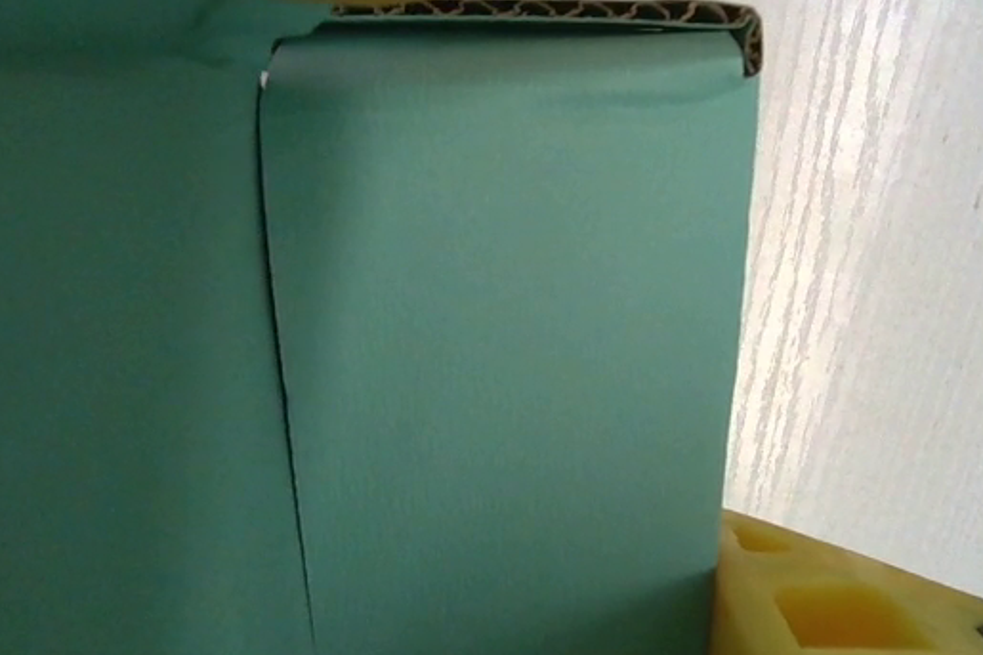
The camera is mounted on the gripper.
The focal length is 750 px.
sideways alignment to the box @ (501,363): left 0.3 cm
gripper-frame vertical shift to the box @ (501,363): up 3.7 cm
